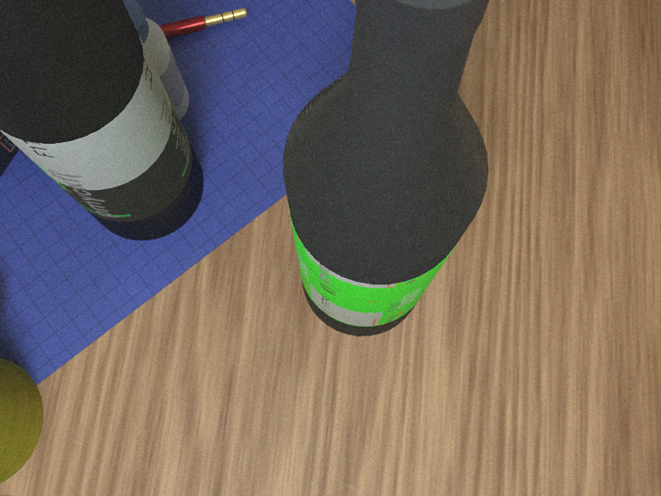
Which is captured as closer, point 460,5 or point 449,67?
point 460,5

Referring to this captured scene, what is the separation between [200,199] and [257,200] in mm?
37

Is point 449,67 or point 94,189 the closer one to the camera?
point 449,67

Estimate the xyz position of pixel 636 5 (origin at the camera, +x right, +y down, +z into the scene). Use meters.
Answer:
(0.219, -0.173, 0.481)

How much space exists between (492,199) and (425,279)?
0.168m

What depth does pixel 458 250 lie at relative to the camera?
1.418 ft

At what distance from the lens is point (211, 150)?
449mm

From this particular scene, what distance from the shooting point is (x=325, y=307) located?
1.189ft

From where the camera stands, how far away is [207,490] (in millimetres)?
393

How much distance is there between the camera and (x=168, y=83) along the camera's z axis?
16.26 inches

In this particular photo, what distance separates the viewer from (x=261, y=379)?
16.15 inches

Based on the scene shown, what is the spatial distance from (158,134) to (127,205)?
2.13 inches

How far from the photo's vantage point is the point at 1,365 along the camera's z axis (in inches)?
14.99

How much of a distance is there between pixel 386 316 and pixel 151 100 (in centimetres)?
15.8

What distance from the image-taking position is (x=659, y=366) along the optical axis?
1.355ft

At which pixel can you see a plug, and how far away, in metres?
(200, 23), 0.465 metres

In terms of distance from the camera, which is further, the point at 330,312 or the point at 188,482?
the point at 188,482

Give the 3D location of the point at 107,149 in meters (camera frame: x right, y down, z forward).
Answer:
(-0.101, -0.045, 0.306)
